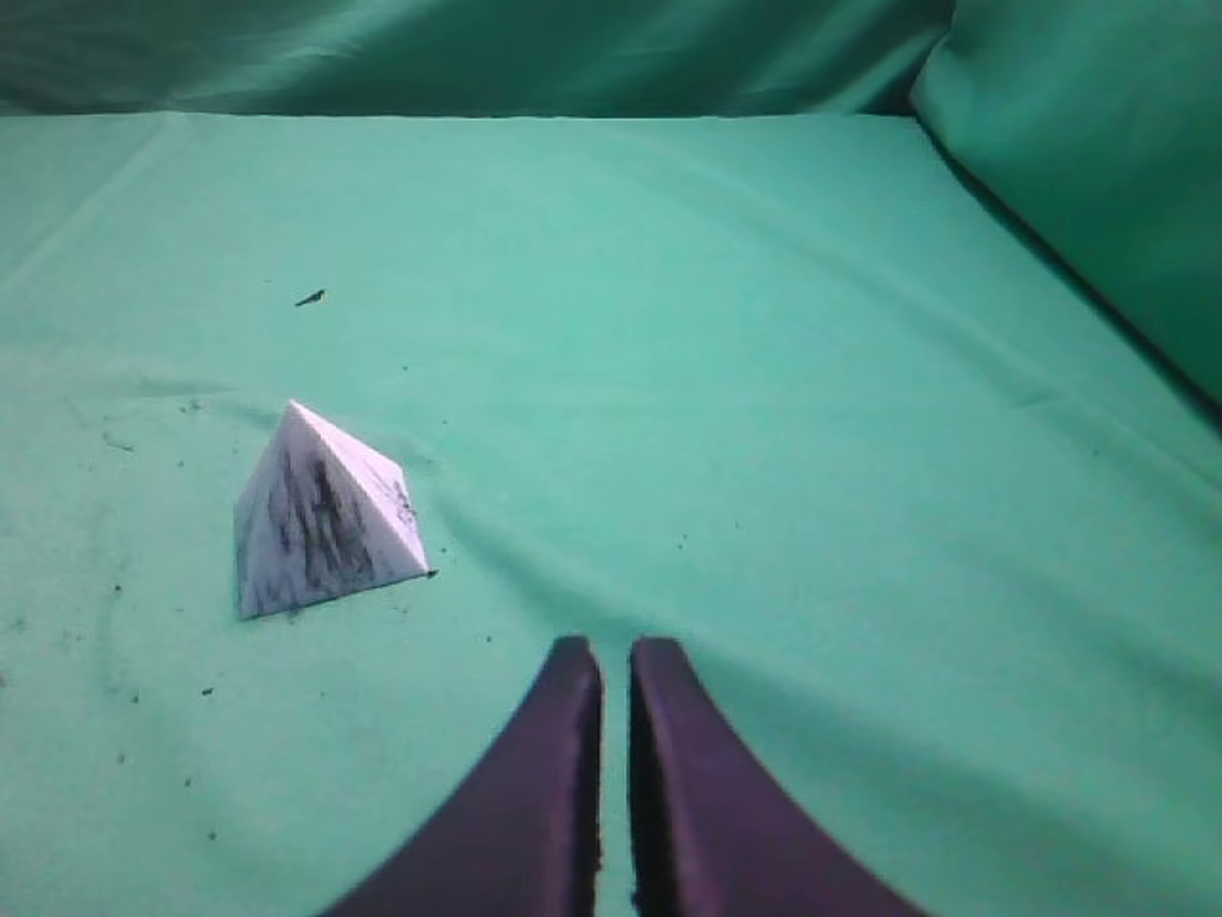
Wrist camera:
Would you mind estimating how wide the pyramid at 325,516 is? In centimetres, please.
About 5.9 cm

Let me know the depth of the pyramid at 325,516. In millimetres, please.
About 311 mm

